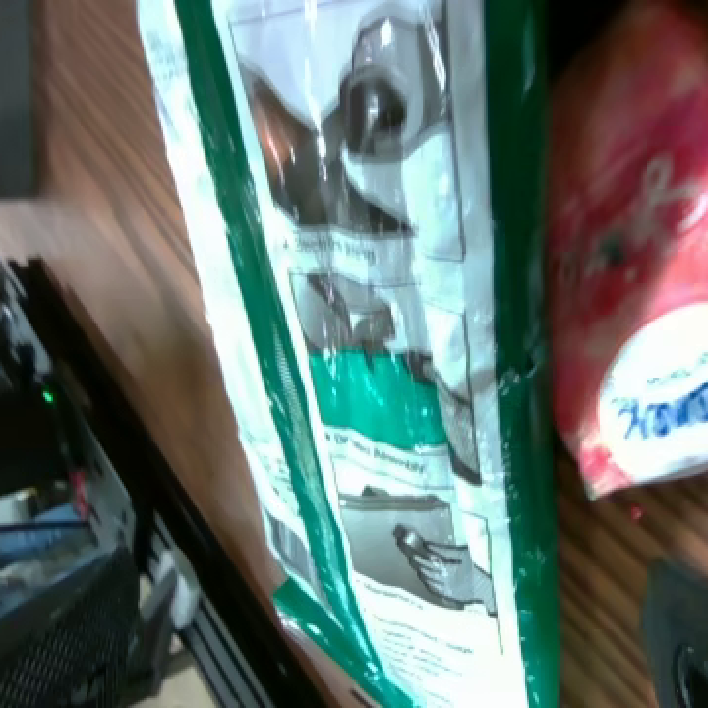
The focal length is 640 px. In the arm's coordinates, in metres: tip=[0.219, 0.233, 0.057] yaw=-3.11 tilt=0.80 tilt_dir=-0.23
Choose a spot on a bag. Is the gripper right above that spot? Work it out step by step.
Bag: pixel (353, 109)
Going straight down, the gripper lands at: (541, 497)
Error right in the picture ≈ -0.023 m
Error up in the picture ≈ 0.070 m
Picture right, in the arm's axes = (cos(yaw), sin(yaw)) = (cos(-3.11), sin(-3.11)) = (-1.000, -0.032)
Picture up, in the arm's axes = (-sin(yaw), cos(yaw)) = (0.032, -1.000)
Move = error right · picture right + error up · picture up = -0.023 · (-1.000, -0.032) + 0.070 · (0.032, -1.000) = (0.025, -0.069) m
Goal = tip + move = (0.219, 0.233) + (0.025, -0.069) = (0.244, 0.164) m
Length of the move = √(0.025² + (-0.069)²) = 0.073 m
Lined up (within 0.02 m)? 0.073 ≥ 0.02, so no
